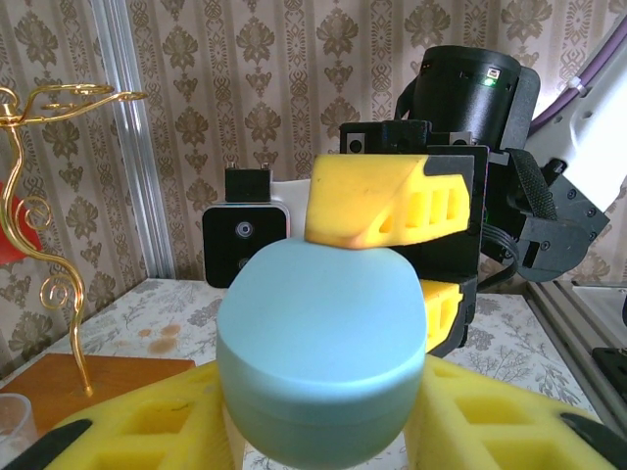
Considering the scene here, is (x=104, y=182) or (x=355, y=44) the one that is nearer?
(x=355, y=44)

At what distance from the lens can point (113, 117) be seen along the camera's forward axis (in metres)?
0.705

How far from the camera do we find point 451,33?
23.12 inches

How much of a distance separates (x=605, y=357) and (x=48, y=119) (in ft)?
2.184

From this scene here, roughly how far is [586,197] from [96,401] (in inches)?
19.64

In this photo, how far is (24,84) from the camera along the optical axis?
537 millimetres

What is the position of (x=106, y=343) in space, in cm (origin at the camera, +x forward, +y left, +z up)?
(56.1, 31.2, -16.0)

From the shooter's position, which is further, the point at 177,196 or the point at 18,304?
the point at 177,196

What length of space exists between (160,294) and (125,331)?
0.412 ft

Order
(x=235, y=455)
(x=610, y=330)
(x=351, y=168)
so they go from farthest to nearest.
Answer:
(x=610, y=330) → (x=351, y=168) → (x=235, y=455)

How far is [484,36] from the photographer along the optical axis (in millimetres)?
579

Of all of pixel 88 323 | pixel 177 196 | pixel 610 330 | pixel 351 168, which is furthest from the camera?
pixel 177 196

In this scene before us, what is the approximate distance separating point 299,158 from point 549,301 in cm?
48.6

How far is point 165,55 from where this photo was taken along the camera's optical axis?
0.687 meters

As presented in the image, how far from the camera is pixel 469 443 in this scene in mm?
55

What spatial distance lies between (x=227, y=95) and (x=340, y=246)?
66.9 centimetres

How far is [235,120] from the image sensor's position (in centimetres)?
70.0

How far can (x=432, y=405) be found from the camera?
0.066 m

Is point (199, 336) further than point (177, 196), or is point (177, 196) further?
point (177, 196)

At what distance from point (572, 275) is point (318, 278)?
0.735 metres

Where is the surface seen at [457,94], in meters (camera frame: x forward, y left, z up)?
(0.213, -0.079, 0.079)

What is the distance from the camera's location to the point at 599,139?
0.239m

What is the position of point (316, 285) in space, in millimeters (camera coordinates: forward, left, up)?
(77, 0, -10)
